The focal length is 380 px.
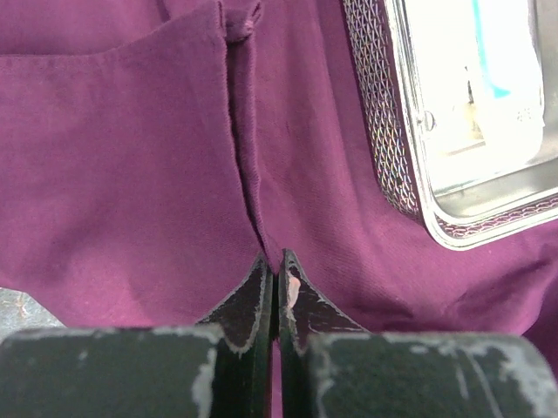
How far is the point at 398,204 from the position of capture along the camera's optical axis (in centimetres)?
23.4

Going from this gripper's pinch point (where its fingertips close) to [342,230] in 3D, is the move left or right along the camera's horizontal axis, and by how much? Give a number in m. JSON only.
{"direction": "right", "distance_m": 0.042}

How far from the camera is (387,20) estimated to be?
17.6 centimetres

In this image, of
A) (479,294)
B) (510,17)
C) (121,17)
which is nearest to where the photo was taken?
(121,17)

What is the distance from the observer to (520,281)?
0.293m

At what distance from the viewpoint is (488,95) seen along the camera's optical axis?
0.243 meters

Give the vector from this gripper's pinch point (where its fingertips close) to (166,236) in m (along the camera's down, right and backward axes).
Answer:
(-0.003, -0.065, -0.072)

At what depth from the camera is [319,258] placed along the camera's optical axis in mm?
250

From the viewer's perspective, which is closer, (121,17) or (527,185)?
(121,17)

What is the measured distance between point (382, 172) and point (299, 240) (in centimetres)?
6.9

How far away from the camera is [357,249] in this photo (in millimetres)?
251

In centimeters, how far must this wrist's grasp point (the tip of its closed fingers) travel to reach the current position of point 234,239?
7.5

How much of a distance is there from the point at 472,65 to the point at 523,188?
0.288 feet

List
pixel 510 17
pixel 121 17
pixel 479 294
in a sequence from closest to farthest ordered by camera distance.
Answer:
pixel 121 17 < pixel 510 17 < pixel 479 294

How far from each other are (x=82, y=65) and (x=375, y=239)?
206mm

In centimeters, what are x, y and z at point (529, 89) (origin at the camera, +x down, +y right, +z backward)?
(-8.2, 17.1, -25.3)

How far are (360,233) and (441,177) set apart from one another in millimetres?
69

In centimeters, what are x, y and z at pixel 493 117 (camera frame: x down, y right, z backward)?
(-6.1, 14.2, -24.8)

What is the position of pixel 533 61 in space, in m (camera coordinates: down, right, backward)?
(-0.099, 0.171, -0.250)

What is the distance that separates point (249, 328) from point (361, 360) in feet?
0.154

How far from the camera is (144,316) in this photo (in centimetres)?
22.8

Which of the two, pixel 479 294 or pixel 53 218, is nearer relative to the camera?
pixel 53 218

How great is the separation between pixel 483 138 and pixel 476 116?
0.056 feet

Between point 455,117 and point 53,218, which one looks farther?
point 455,117

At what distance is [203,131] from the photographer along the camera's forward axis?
21.0 centimetres

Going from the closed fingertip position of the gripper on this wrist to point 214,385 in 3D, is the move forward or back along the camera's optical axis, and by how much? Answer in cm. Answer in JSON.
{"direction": "back", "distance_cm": 11.4}

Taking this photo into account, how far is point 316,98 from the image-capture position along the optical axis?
23.2 cm
